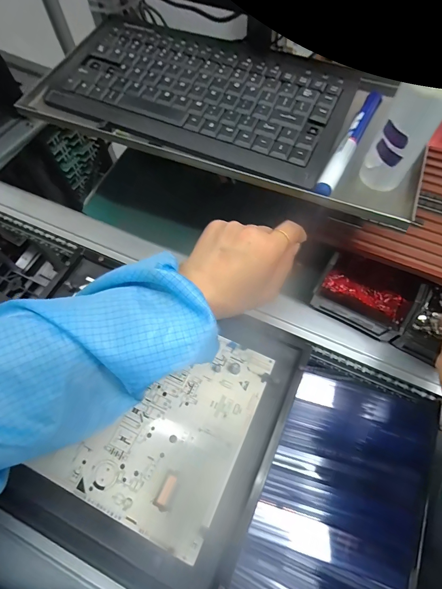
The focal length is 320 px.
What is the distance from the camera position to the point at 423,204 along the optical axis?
35.5 centimetres

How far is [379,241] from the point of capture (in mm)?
354

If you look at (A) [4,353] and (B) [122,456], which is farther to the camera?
(B) [122,456]

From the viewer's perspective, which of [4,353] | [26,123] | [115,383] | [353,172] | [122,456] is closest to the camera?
[4,353]

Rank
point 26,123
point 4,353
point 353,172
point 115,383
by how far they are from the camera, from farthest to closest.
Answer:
1. point 26,123
2. point 353,172
3. point 115,383
4. point 4,353

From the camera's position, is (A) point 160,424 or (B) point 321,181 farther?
(A) point 160,424

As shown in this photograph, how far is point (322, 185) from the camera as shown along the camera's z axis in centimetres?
28.0

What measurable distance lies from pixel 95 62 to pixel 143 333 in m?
0.32

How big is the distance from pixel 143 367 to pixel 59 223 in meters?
0.33

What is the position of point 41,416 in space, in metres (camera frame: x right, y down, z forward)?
(-0.129, 0.088, 0.233)

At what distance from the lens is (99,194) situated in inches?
18.79

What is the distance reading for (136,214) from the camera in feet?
1.69

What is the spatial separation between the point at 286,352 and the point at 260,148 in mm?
222

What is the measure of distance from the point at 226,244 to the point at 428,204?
0.810ft

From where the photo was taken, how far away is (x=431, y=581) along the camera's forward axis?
284mm

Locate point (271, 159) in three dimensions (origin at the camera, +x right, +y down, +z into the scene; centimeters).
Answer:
(4.6, -12.4, 29.6)

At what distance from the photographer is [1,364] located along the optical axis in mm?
218

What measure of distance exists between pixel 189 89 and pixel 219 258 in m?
0.20

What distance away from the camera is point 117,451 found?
337 millimetres

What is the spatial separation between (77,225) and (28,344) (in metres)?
0.29

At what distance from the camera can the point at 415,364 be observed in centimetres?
37.6

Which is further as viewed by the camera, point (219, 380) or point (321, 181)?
point (219, 380)

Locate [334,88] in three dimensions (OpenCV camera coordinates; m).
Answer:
(0.114, -0.207, 0.323)
